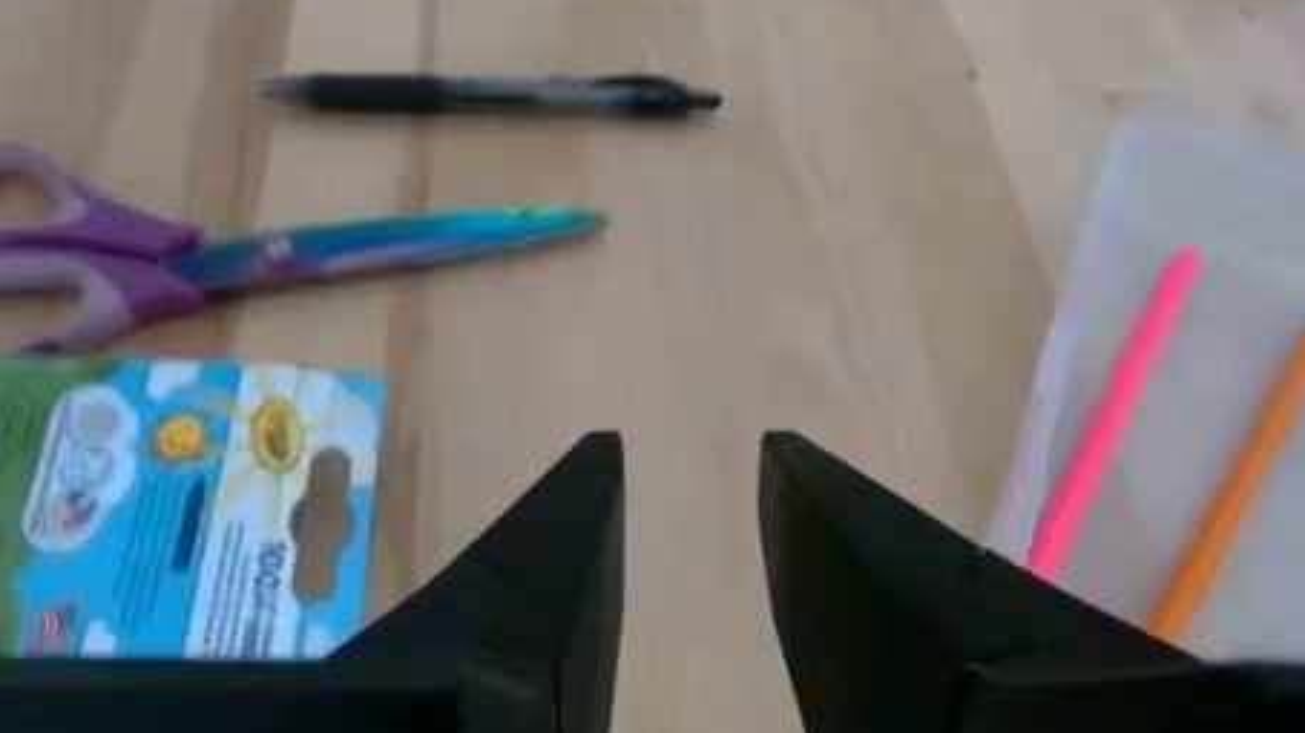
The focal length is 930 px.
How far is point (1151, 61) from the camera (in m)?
0.345
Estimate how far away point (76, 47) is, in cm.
28.7
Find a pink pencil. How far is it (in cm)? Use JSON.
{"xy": [1105, 418], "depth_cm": 25.3}
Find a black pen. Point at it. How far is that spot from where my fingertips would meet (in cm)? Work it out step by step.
Where the fingertips would meet: pixel (688, 467), depth: about 10.9 cm
Black pen: pixel (490, 96), depth: about 28.9 cm
Forward = object depth - fingertip depth = 28.9 - 10.9 = 18.0 cm
Right of the fingertips: about -4.4 cm
Down from the fingertips: about -8.4 cm
Total distance = sqrt(forward^2 + right^2 + down^2) = sqrt(18.0^2 + (-4.4)^2 + (-8.4)^2) = 20.3 cm
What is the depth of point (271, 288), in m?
0.249
